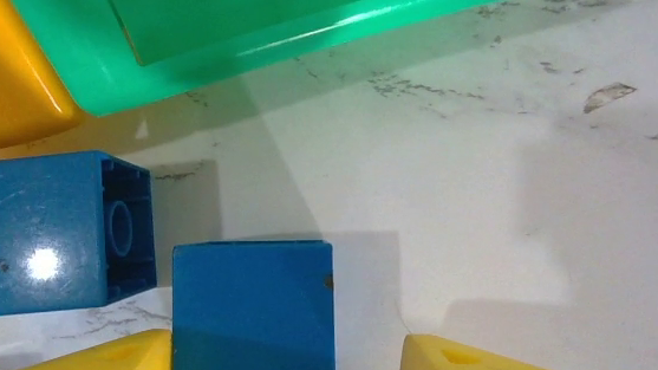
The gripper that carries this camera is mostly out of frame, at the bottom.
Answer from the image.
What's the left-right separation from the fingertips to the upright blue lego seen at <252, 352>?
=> Left by 0.7 cm.
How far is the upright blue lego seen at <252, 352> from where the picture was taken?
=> Roughly 8.7 cm.
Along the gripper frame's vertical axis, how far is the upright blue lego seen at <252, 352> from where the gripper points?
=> Up by 0.5 cm.
